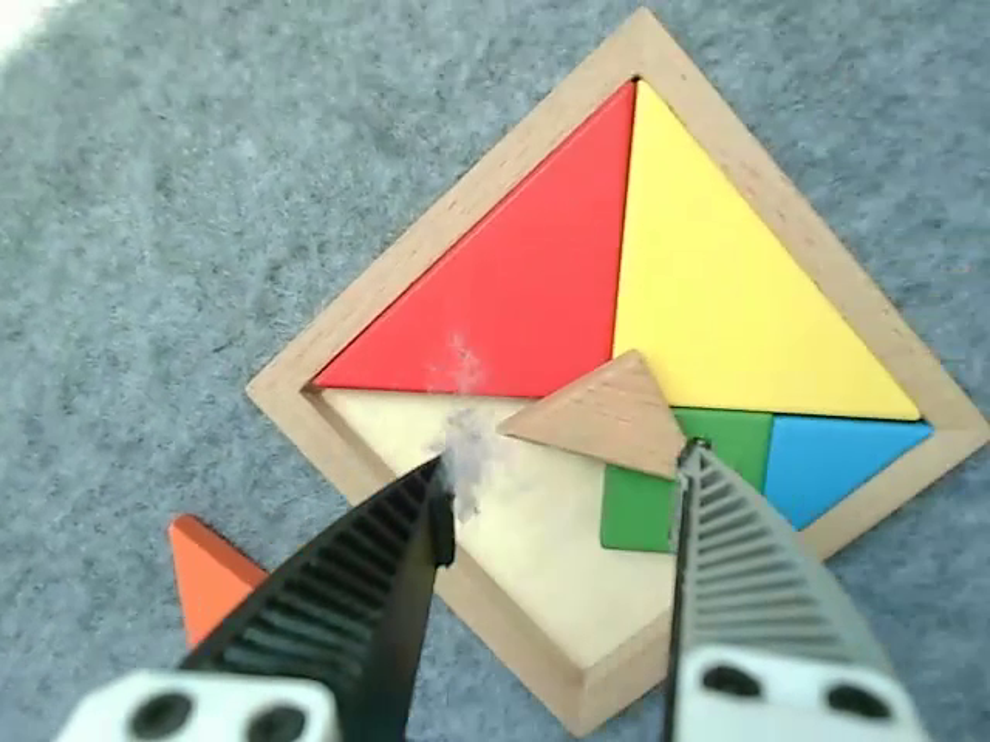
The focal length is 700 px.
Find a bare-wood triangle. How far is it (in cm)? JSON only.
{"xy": [613, 419], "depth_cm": 15.5}
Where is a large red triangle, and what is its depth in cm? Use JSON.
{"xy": [509, 280], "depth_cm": 15.3}
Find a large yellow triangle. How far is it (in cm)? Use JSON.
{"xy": [729, 292], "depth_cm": 15.0}
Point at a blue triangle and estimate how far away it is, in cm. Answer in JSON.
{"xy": [834, 466], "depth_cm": 15.5}
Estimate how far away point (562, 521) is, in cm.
16.9
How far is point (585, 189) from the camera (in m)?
0.15
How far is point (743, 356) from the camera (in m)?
0.15
